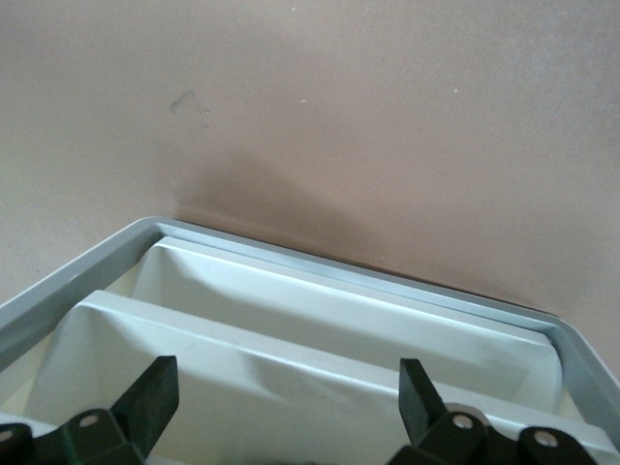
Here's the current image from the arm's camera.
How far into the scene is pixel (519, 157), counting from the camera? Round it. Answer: 8 inches
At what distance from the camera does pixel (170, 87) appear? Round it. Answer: 9 inches
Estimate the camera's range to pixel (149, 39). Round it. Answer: 8 inches
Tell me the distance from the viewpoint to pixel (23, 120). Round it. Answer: 10 inches
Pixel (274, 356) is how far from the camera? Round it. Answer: 7 inches
